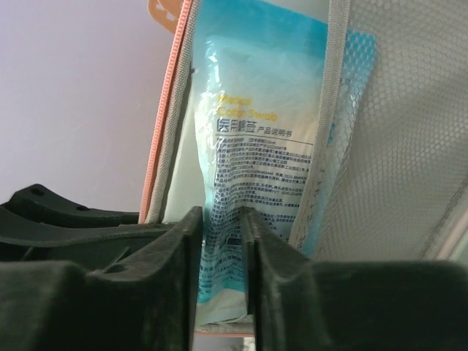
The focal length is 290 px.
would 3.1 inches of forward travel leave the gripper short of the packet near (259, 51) No.
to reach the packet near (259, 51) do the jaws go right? Yes.
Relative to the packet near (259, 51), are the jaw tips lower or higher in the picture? Lower.
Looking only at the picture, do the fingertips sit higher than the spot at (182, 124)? No.
